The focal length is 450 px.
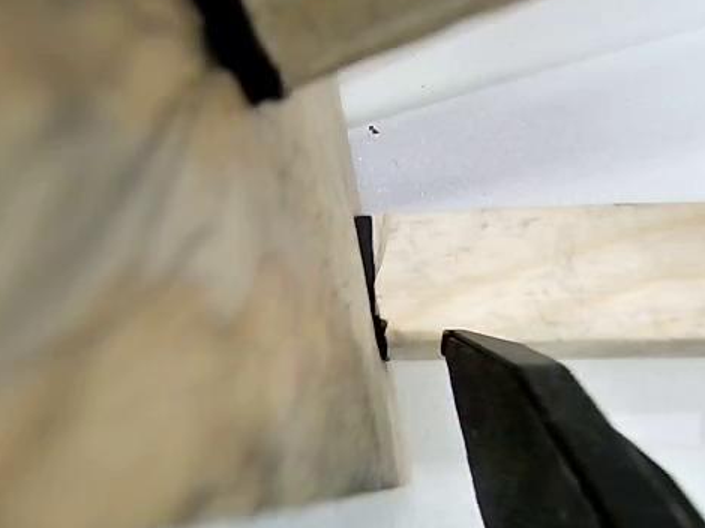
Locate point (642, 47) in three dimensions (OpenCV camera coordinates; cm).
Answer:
(10.9, -8.1, 19.0)

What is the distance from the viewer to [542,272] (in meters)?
0.128

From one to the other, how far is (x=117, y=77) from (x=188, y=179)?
1.3 centimetres

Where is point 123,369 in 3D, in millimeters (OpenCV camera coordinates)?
(-25, 11, 47)

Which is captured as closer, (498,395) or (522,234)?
(498,395)

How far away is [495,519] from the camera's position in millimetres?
73

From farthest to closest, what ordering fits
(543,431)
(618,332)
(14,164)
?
(618,332), (543,431), (14,164)

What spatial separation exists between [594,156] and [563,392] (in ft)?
0.413

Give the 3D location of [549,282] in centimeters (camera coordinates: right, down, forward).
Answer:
(5.3, 0.5, 12.6)

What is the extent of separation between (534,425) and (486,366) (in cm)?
1.6

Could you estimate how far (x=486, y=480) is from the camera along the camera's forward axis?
0.254 ft

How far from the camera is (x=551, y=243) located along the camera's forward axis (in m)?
0.132

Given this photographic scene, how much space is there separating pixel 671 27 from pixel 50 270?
0.230 m

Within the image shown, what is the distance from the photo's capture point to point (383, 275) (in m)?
0.133

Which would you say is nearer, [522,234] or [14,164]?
[14,164]

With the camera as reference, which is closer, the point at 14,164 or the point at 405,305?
the point at 14,164

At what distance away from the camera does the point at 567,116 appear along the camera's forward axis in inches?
7.07

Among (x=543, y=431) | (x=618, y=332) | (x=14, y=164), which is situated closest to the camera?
(x=14, y=164)

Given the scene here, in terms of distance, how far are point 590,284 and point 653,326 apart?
0.058 feet

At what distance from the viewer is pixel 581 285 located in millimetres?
125

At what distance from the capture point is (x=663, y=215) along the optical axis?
0.134 m

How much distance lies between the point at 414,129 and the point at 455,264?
0.253 ft

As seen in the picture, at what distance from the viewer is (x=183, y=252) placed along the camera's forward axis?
0.055 m
